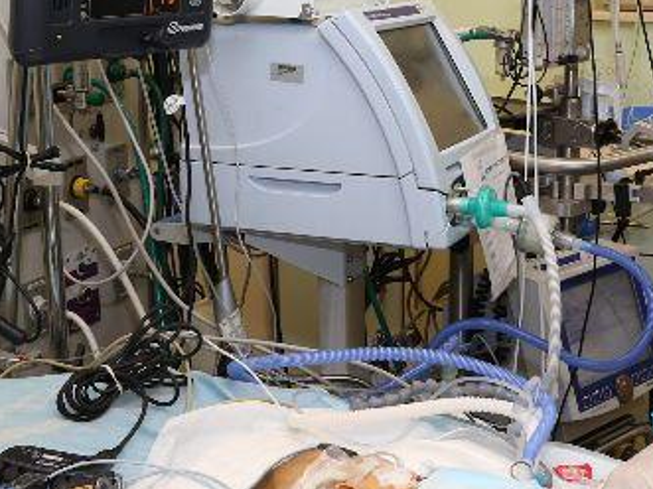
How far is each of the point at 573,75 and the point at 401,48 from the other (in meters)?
0.67

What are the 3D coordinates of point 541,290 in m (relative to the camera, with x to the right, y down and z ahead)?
(0.51, 0.11, 2.89)

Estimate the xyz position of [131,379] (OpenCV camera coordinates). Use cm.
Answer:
(-33, 23, 209)

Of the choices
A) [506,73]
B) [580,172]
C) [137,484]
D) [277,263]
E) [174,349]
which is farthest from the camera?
[277,263]

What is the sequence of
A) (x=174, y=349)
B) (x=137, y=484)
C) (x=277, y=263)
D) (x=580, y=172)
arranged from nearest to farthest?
(x=137, y=484) → (x=174, y=349) → (x=580, y=172) → (x=277, y=263)

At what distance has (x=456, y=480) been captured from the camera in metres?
1.51

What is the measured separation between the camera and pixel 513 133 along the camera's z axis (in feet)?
10.4

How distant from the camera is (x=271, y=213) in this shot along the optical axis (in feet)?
8.44

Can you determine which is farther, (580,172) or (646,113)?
(646,113)

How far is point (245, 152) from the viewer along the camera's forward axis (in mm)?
2559

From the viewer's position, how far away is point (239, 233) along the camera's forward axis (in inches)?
106

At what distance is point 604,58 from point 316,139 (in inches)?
73.1

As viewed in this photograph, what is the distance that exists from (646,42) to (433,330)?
45.7 inches

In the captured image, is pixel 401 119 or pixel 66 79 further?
pixel 66 79

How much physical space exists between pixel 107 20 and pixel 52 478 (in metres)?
0.74

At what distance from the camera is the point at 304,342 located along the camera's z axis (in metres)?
4.41

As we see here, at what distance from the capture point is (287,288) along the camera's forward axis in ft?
14.3

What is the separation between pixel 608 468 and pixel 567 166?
3.42ft

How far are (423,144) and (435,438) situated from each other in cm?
66

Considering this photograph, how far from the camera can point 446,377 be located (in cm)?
223

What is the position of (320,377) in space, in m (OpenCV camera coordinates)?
(-0.01, 0.25, 2.36)

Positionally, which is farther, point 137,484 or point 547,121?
point 547,121

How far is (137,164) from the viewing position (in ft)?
10.5
